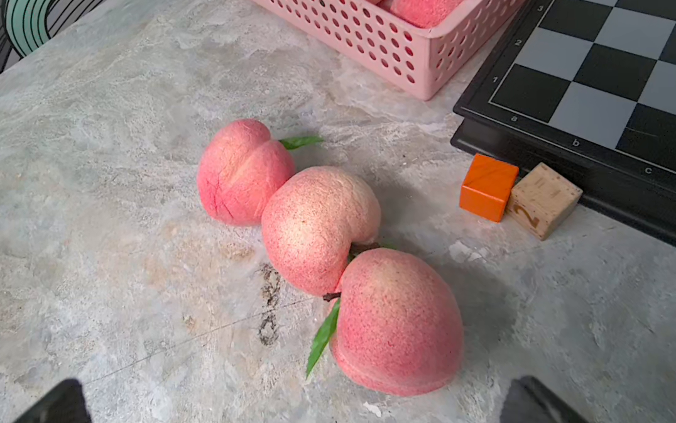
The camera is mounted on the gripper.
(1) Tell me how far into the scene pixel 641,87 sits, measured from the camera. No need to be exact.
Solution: Somewhere near 0.30 metres.
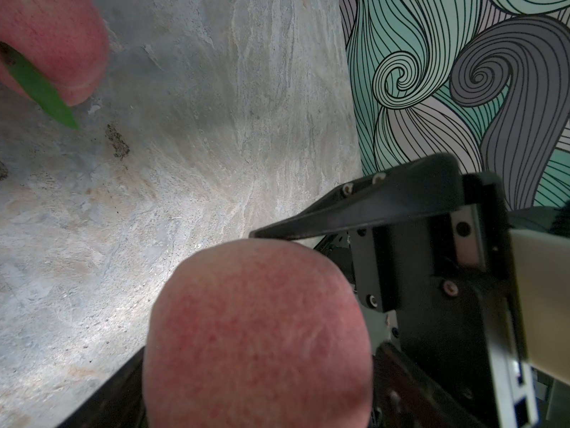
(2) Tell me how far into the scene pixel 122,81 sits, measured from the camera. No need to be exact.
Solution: Somewhere near 0.21 metres.
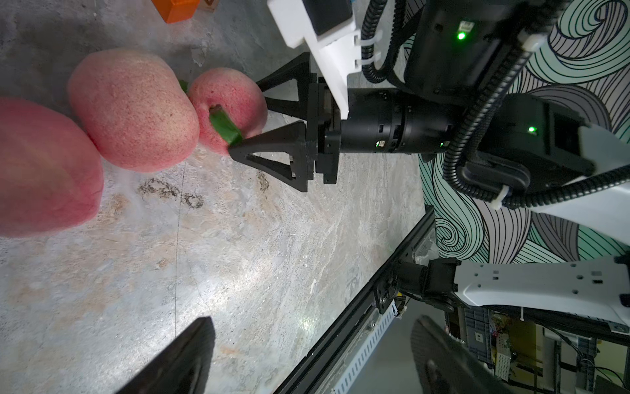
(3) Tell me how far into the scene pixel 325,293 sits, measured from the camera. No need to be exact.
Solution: Somewhere near 0.37 metres.
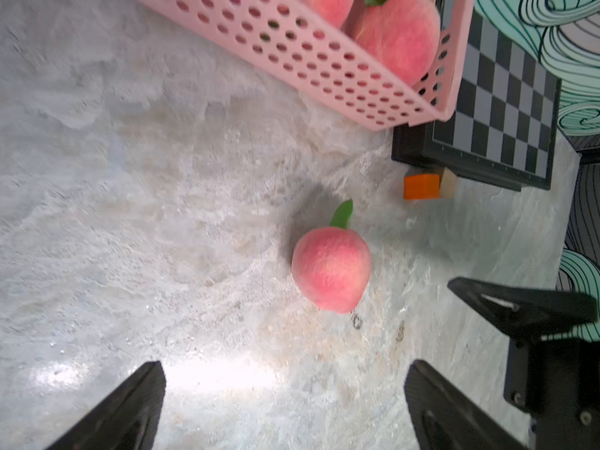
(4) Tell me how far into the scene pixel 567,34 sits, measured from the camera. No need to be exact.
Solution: Somewhere near 0.45 metres.
